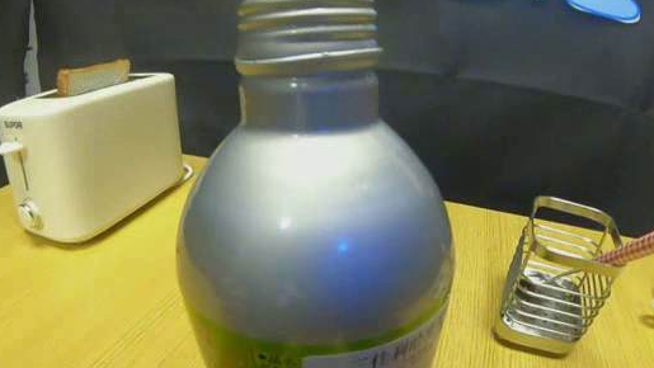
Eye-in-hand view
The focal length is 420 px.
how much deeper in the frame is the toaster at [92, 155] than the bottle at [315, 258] Approximately 33.2 cm
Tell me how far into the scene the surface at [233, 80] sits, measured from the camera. Approximately 76.3 cm
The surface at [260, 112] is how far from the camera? Approximately 7.9 cm
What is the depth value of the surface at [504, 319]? Approximately 28.3 cm
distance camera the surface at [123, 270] Approximately 37.1 cm
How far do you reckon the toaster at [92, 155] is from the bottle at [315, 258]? Approximately 42.1 cm
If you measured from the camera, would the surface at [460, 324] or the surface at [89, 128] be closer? The surface at [460, 324]
